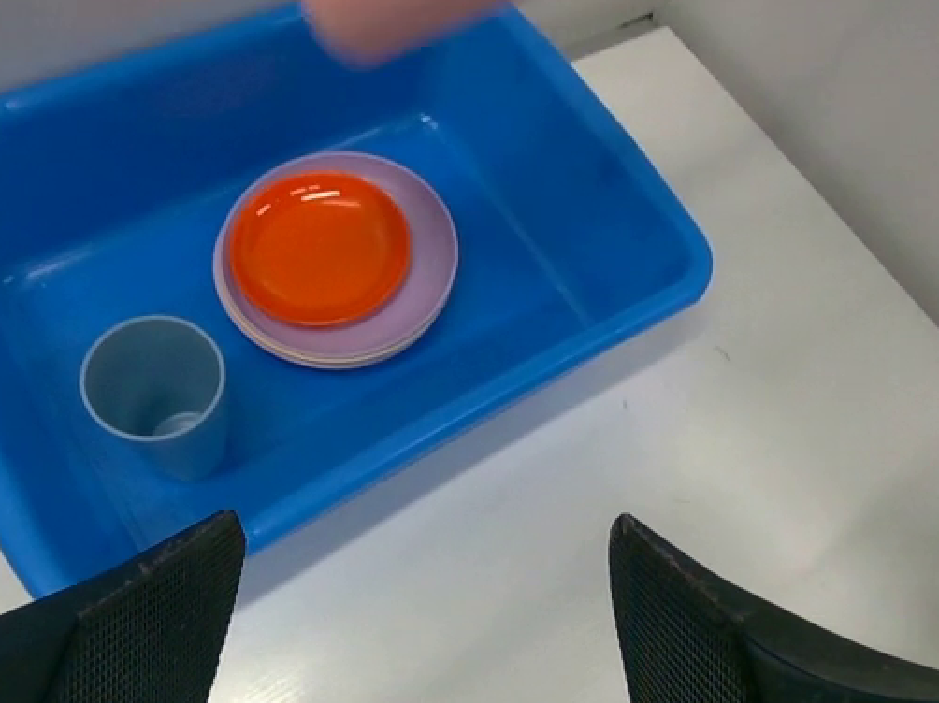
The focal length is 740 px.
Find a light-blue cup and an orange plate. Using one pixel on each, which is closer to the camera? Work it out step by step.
Light-blue cup: pixel (154, 371), depth ≈ 52.1 cm
Orange plate: pixel (320, 240), depth ≈ 63.2 cm
Comparison: 52.1 < 63.2
Answer: light-blue cup
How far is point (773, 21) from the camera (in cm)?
77.1
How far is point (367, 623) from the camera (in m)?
0.557
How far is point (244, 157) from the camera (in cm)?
65.3
